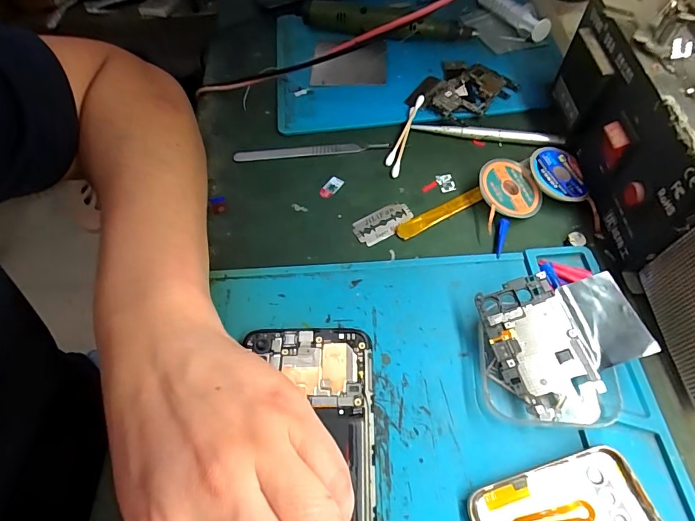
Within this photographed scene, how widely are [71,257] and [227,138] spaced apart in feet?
3.926

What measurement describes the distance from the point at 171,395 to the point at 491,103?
12.04 inches

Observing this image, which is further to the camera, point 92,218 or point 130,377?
point 92,218

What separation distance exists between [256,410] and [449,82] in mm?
295

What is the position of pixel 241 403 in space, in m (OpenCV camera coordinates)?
(-0.042, 0.057, 0.160)

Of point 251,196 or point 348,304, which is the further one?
point 251,196

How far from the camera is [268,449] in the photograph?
0.151 metres

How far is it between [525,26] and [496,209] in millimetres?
201

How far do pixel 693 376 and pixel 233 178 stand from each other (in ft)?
0.997

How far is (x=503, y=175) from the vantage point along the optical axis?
0.903 ft

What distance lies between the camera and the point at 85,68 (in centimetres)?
27.4

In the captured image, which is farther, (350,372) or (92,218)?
(92,218)

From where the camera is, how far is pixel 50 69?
0.813 feet

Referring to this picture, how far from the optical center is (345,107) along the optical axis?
1.084ft

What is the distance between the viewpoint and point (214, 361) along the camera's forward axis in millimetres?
175

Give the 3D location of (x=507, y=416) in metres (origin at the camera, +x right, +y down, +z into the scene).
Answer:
(0.082, 0.080, 0.208)

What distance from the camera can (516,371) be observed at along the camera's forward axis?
20.6cm

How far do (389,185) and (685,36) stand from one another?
179 millimetres

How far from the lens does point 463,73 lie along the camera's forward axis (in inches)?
13.31

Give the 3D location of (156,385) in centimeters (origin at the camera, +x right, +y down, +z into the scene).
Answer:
(-7.8, 5.1, 16.6)

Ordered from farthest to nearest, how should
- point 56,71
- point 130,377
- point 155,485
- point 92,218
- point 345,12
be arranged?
1. point 92,218
2. point 345,12
3. point 56,71
4. point 130,377
5. point 155,485

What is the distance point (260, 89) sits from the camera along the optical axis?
33.2 centimetres

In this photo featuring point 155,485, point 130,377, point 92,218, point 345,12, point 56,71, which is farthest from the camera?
point 92,218
